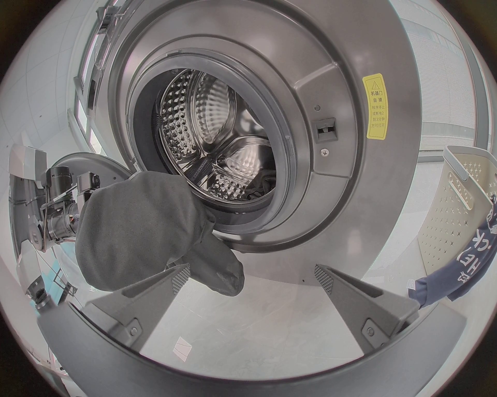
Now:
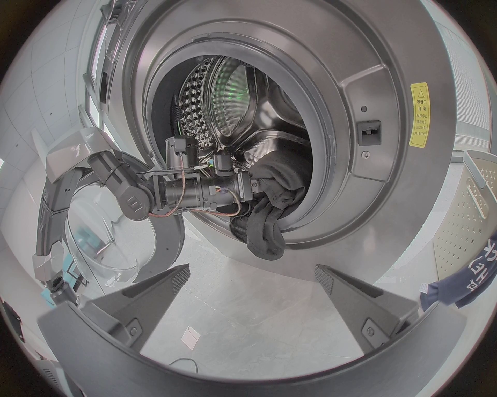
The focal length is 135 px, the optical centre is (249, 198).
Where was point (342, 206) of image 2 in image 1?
[309, 204]
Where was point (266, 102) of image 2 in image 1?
[245, 110]
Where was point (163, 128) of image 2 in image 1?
[145, 135]
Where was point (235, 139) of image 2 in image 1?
[217, 146]
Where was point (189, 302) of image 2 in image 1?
[175, 309]
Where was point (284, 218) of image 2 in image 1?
[257, 219]
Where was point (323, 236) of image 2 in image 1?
[298, 236]
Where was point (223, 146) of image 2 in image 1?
[206, 153]
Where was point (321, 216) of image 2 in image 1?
[292, 216]
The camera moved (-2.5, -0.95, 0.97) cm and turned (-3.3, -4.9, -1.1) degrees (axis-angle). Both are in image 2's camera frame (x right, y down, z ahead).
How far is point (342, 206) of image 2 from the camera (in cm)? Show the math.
In image 1: (309, 204)
Lens distortion: too large to triangulate
Depth ~ 15.3 cm
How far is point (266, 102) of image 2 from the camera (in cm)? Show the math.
In image 1: (245, 110)
Lens distortion: too large to triangulate
Depth ~ 33.6 cm
